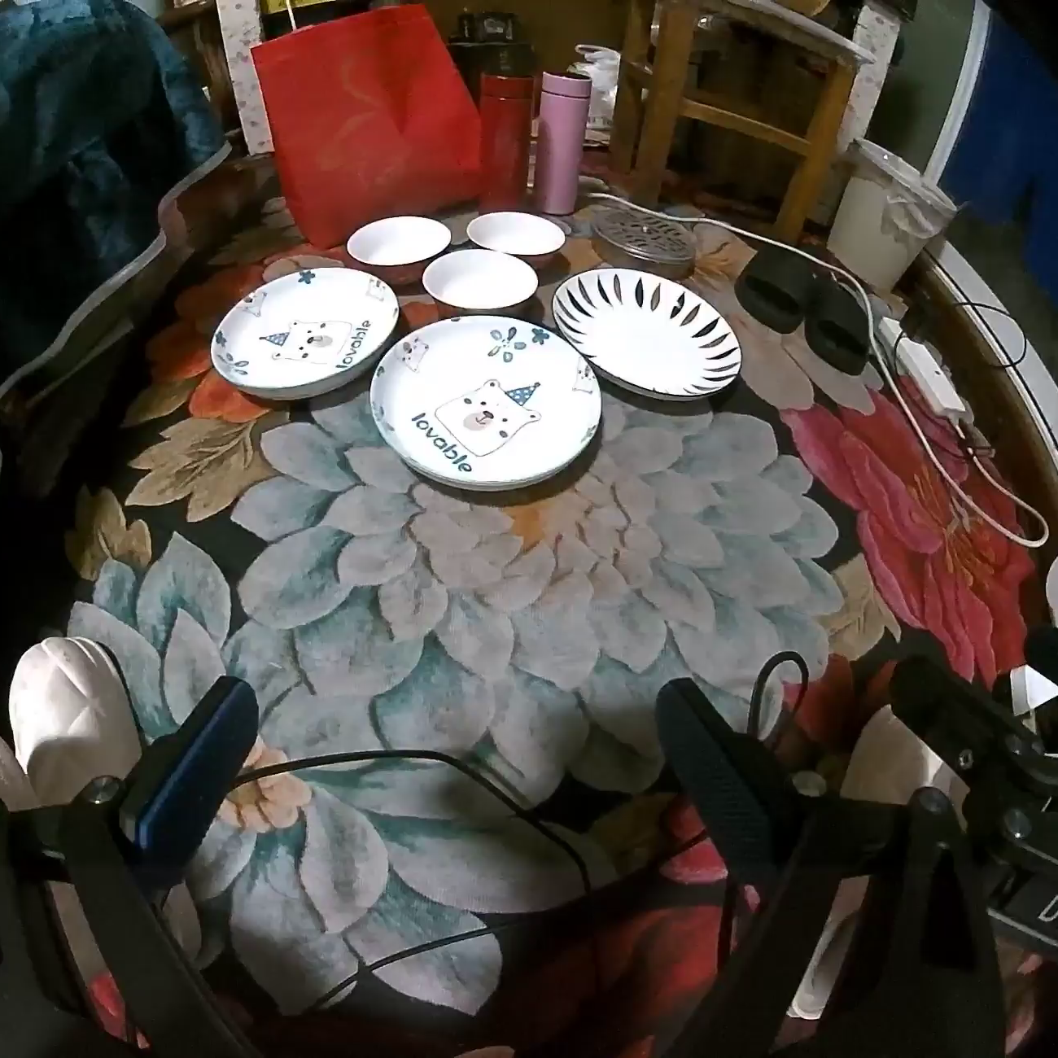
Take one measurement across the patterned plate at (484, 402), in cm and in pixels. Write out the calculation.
Real size ≈ 18.4 cm
Opposite edges: (371, 403), (600, 403)
Apparent size = 600 - 371 = 229 px
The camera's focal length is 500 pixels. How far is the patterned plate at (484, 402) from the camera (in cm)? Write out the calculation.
Depth = focal length · real size / apparent size = 500 · 18.4 / 229 = 40.2 cm
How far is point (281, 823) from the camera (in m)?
0.27
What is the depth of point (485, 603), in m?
0.34
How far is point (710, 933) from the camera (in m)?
0.23
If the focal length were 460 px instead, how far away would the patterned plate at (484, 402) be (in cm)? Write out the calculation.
Depth = focal length · real size / apparent size = 460 · 18.4 / 229 = 37.0 cm
